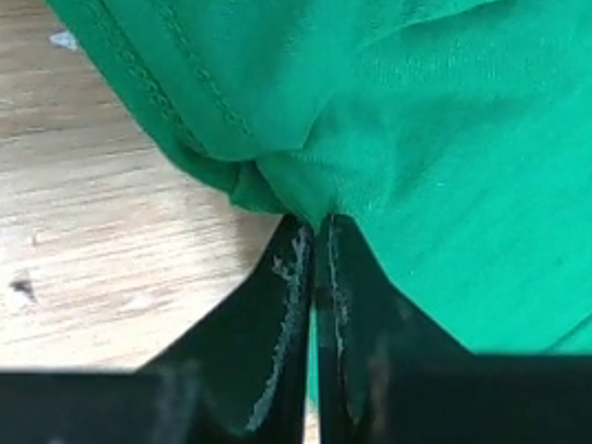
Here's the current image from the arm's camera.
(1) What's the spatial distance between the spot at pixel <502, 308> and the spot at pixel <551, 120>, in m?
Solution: 0.06 m
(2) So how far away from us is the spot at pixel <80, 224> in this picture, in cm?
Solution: 16 cm
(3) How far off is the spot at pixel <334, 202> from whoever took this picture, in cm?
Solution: 17 cm
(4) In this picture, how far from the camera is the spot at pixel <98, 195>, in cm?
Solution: 16 cm
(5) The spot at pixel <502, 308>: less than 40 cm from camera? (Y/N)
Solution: Y
